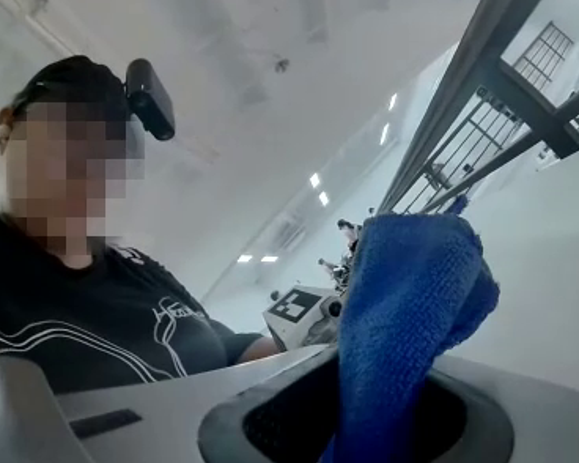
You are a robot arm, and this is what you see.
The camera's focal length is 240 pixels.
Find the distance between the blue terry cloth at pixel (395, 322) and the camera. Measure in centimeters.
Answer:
approximately 7.0 cm
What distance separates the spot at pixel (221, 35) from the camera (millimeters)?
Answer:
approximately 2465 mm
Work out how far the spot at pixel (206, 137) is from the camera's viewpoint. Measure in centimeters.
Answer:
approximately 342.7 cm
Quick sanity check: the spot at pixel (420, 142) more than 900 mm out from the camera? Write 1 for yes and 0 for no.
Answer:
0
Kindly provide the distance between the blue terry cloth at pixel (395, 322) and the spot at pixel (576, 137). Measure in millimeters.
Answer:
approximately 531 mm
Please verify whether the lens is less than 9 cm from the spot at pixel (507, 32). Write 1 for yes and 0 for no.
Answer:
0
